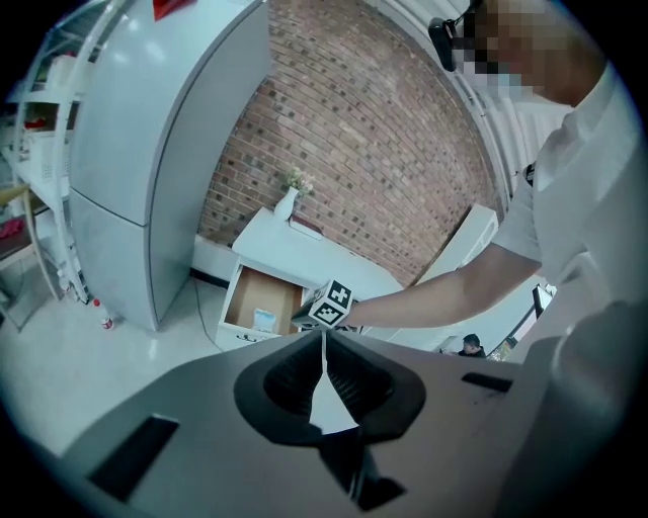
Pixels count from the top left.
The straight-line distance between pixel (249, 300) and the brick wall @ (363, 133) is 133.5 centimeters.
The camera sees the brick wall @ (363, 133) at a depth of 94.8 centimeters.
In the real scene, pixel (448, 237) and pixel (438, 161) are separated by 100.4 centimeters, point to point.
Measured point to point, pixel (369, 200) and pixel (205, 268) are 155.5 centimeters apart.
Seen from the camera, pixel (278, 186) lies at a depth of 101.7 centimeters.
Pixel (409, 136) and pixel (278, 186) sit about 116.7 centimeters from each other.
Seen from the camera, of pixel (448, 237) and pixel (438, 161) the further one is pixel (448, 237).
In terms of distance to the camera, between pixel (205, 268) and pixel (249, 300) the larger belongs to pixel (205, 268).
